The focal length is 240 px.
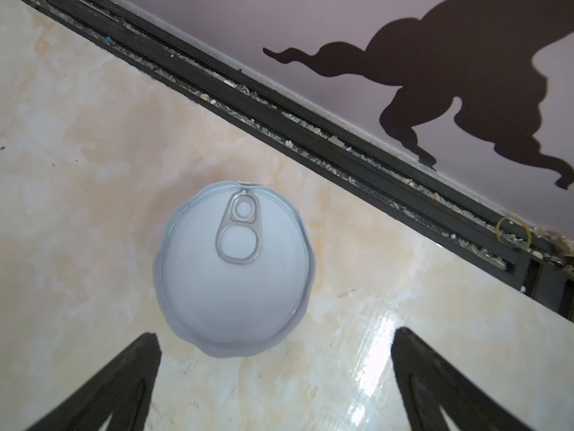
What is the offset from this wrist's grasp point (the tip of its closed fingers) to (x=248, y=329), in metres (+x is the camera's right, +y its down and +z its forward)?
(-0.012, 0.001, 0.013)

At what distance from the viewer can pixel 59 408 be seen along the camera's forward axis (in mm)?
60

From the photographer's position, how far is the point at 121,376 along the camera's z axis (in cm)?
7.2

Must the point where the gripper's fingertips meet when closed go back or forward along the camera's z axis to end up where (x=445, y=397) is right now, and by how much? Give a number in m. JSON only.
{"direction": "back", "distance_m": 0.024}

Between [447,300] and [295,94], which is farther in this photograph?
[295,94]

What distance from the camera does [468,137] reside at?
18.9 centimetres

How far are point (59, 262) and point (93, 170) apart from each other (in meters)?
0.065

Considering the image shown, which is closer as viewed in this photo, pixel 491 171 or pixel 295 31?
pixel 295 31

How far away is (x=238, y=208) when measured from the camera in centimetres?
11.7

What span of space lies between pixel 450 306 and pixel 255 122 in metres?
0.202

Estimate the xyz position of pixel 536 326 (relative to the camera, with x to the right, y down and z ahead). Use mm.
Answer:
(170, 71, 179)

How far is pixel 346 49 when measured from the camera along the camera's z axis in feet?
0.562

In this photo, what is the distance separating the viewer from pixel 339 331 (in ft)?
0.555

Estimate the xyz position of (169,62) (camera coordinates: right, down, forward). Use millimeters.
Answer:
(-113, -137, 219)

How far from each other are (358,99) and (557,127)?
0.123 m

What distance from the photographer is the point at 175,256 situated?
0.366 feet

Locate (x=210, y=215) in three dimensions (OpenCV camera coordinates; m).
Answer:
(-0.038, 0.000, 0.116)

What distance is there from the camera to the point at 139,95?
18.7 centimetres

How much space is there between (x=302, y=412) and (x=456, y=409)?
12.0 centimetres

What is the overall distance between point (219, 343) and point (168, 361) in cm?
8.0

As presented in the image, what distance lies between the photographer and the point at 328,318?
170 mm

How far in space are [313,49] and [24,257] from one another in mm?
256

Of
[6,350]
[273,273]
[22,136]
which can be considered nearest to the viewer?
[273,273]

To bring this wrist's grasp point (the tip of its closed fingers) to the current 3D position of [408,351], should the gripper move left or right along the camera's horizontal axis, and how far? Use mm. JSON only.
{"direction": "right", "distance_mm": 49}

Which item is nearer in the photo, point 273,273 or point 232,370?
point 273,273

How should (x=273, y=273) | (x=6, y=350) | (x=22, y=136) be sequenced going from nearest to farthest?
(x=273, y=273)
(x=6, y=350)
(x=22, y=136)

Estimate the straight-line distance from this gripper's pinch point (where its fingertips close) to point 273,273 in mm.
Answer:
28
